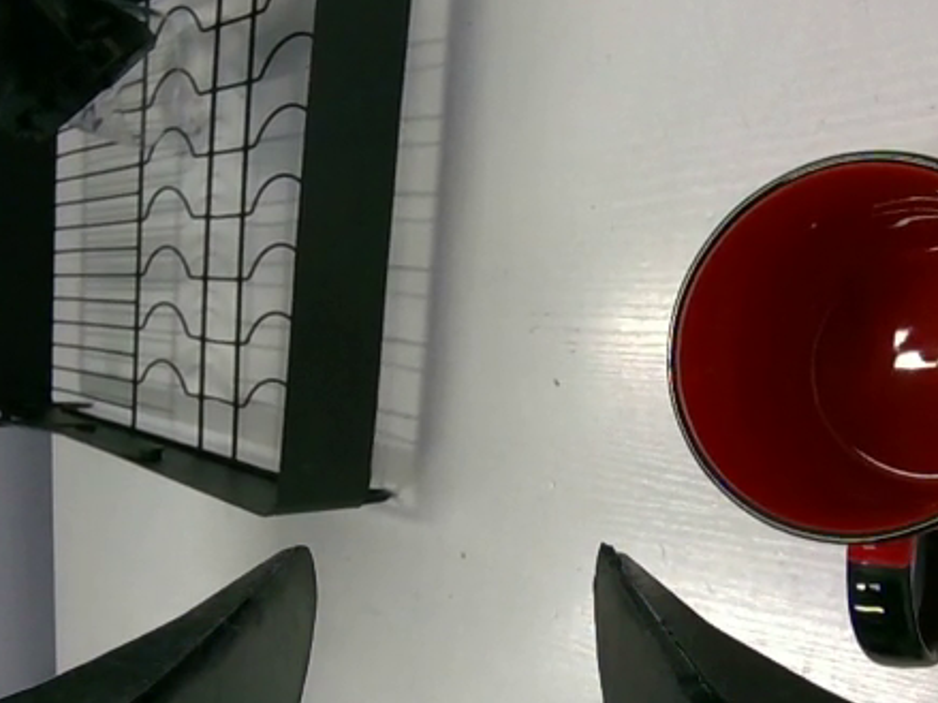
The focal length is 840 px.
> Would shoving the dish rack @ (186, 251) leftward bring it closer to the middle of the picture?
no
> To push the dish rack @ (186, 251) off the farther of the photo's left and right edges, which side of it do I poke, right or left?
left
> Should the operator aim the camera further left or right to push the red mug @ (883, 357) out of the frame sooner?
left
